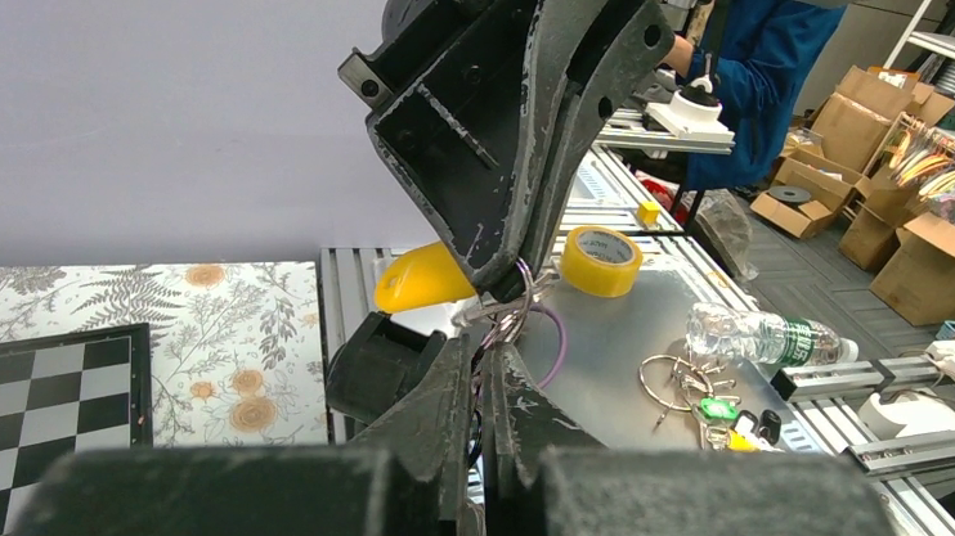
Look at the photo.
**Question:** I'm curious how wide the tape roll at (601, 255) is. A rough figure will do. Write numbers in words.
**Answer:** Ten centimetres.

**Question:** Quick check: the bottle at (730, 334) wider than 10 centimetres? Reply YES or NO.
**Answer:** NO.

